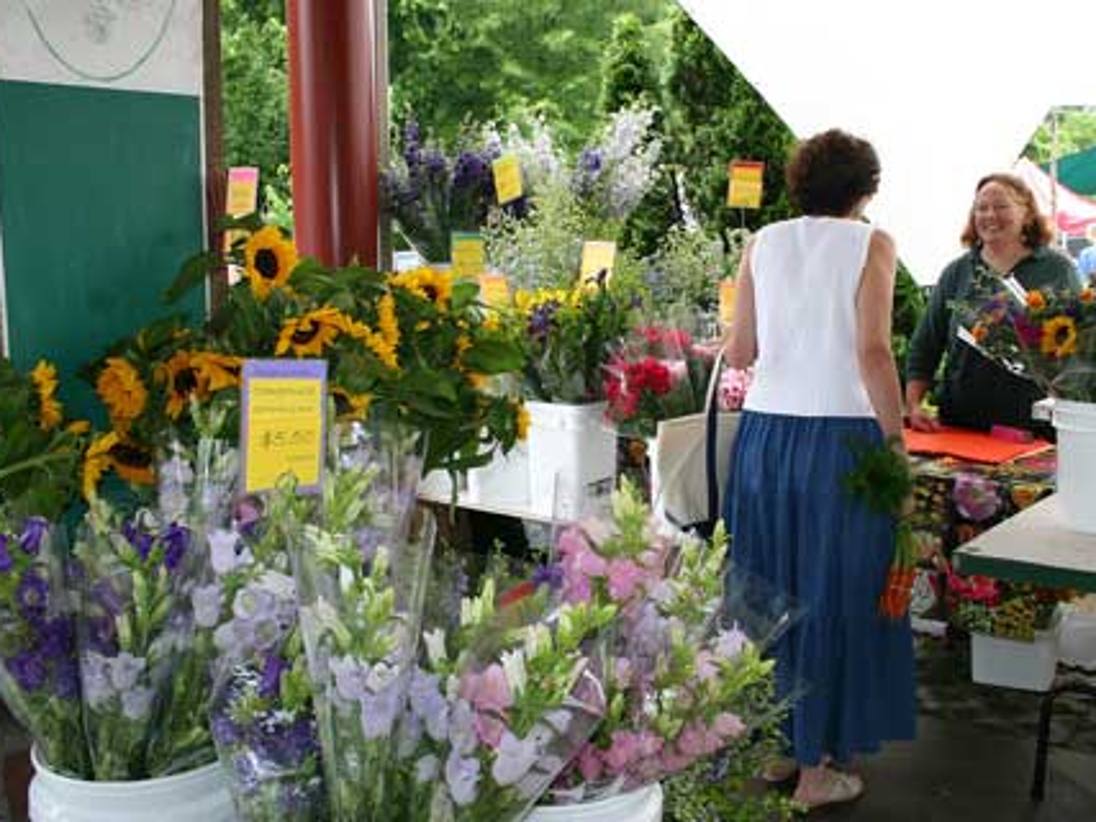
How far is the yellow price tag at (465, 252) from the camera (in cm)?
320.5
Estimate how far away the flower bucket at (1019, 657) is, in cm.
387.7
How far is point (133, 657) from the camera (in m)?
1.014
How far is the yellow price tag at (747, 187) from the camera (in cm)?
382.8
